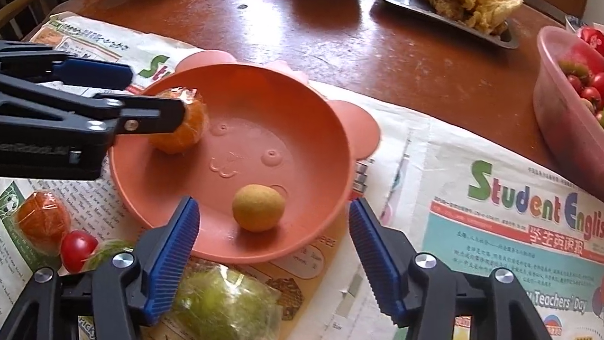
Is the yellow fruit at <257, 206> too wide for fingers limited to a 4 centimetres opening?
No.

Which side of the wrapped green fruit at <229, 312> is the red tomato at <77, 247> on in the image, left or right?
Left.

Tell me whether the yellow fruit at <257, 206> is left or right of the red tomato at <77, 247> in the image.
Right.

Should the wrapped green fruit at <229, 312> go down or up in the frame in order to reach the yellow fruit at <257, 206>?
Up.

